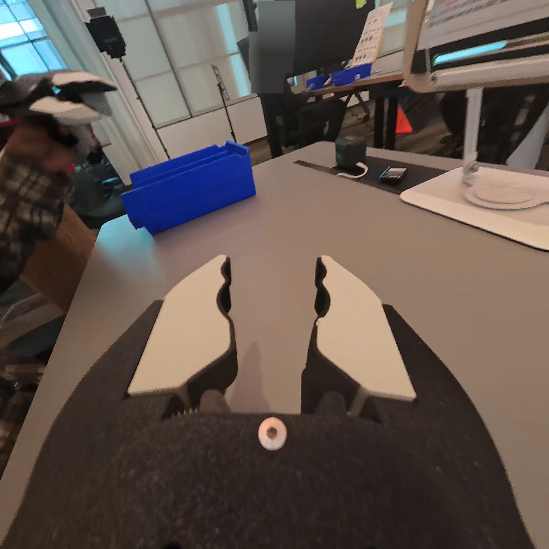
Relative to the camera, the grey table seen at (297, 231) sits at a depth of 39.2 cm.
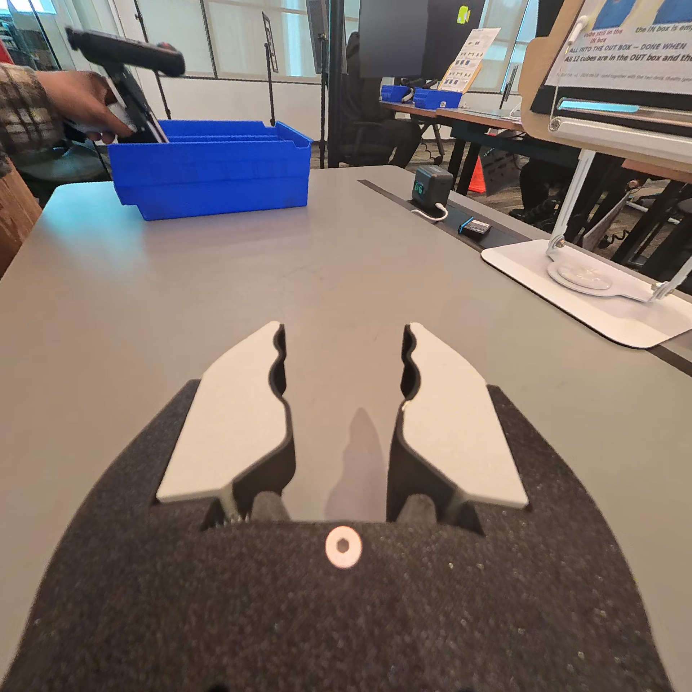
Relative to the camera, the grey table seen at (262, 284) sits at a depth of 34.1 cm.
